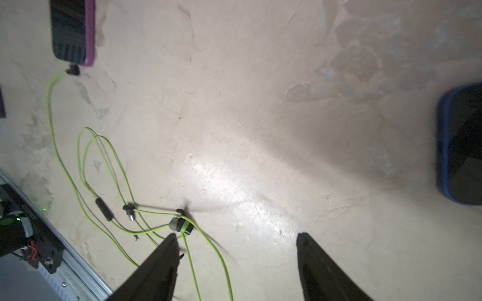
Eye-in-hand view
offset from gripper axis to the phone seen at x=72, y=14 = Left 20.2 centimetres / up 13.3 centimetres
TCP to the phone seen at x=72, y=14 along tool axis = 18.6 centimetres
